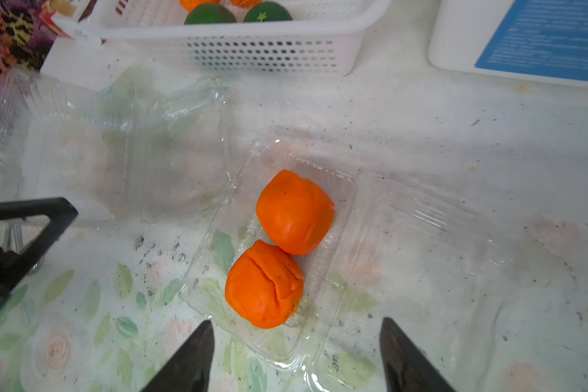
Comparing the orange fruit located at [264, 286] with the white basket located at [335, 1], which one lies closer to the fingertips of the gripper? the orange fruit
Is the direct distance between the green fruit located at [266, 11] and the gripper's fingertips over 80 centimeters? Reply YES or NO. NO
